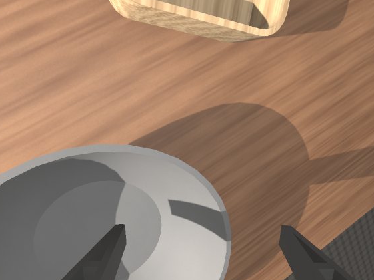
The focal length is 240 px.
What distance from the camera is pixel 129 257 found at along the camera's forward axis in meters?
0.14

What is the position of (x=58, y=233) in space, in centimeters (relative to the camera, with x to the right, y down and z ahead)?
(-6.8, 4.9, 12.6)

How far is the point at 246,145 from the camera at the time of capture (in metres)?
0.16

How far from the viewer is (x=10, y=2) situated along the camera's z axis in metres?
0.10

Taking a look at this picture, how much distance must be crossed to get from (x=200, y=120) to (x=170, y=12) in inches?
2.51

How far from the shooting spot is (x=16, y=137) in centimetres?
11.1

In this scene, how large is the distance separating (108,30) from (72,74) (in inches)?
1.07

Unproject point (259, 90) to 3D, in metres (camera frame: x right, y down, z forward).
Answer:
(0.046, -0.032, 0.152)

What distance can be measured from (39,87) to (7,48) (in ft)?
0.06

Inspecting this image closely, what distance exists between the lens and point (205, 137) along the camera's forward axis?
147 mm

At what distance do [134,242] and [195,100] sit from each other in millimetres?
92

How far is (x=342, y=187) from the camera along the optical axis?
8.23 inches

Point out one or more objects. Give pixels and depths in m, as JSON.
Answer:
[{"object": "bowl", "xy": [82, 206], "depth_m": 0.127}]

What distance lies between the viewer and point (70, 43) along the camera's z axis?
10.9 cm

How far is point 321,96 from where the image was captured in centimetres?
17.3
